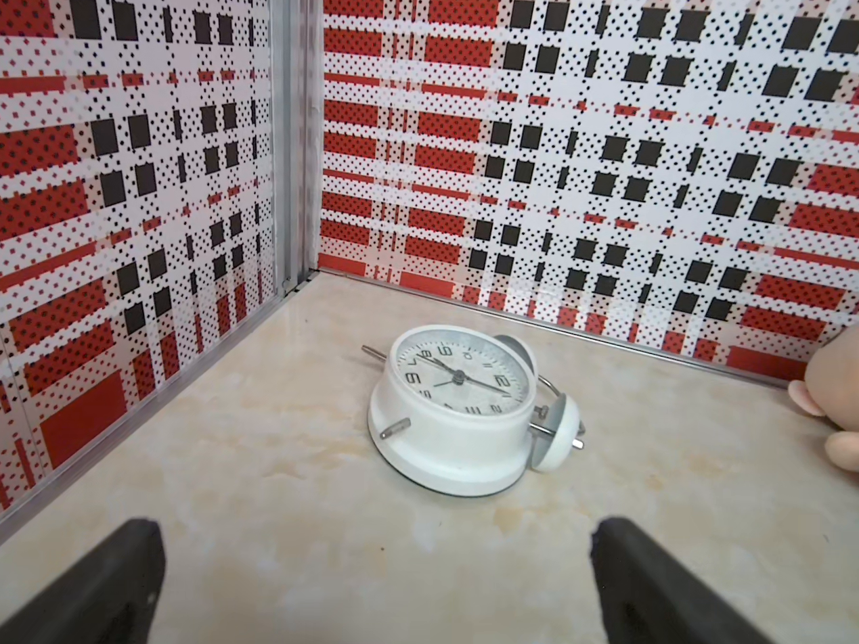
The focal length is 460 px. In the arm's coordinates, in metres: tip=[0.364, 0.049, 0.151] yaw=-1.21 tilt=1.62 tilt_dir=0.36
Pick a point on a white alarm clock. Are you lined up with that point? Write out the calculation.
White alarm clock: pixel (461, 429)
Going straight down, the gripper lands: below the picture
Error right in the picture: about 0.061 m
Error up in the picture: about 0.145 m
Picture right, in the arm's axes = (cos(yaw), sin(yaw)) = (cos(-1.21), sin(-1.21)) = (0.353, -0.936)
Picture up, in the arm's axes = (-sin(yaw), cos(yaw)) = (0.936, 0.353)
Move = error right * picture right + error up * picture up = 0.061 * (0.353, -0.936) + 0.145 * (0.936, 0.353) = (0.157, -0.006) m
Goal = tip + move = (0.364, 0.049) + (0.157, -0.006) = (0.521, 0.043) m
Length of the move = sqrt(0.157^2 + (-0.006)^2) = 0.157 m
Lined up (within 0.02 m)? 0.157 >= 0.02, so no
